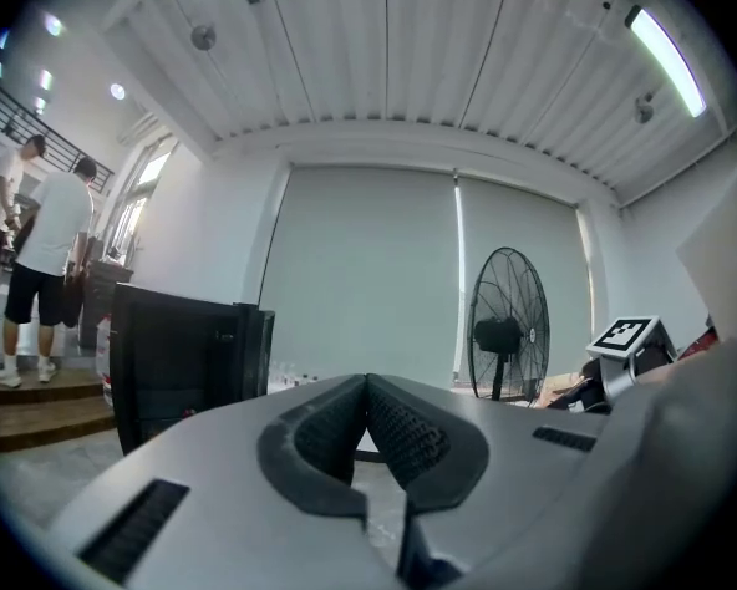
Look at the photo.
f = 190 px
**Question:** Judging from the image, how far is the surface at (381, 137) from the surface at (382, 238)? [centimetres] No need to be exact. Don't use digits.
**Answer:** one hundred ten centimetres

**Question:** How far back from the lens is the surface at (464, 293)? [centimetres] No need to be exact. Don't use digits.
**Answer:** one hundred sixty-four centimetres

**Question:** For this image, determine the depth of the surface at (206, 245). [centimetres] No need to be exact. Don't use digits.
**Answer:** one hundred fifty-nine centimetres

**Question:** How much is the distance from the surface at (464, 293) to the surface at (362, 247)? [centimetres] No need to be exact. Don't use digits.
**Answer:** one hundred six centimetres

